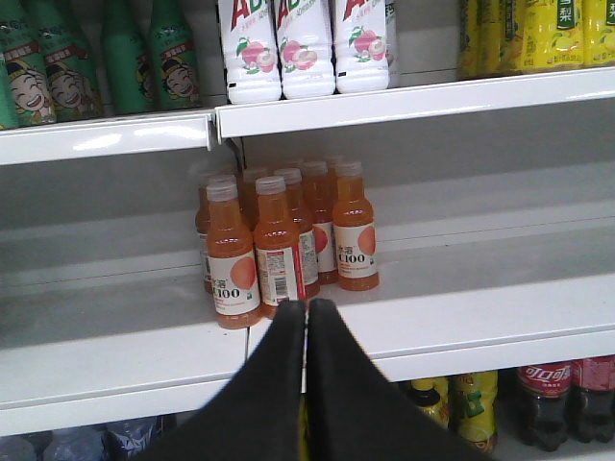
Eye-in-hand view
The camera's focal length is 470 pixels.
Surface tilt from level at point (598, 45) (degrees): 85°
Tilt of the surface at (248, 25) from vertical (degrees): 12°
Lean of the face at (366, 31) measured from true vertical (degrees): 10°
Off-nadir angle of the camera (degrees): 72°
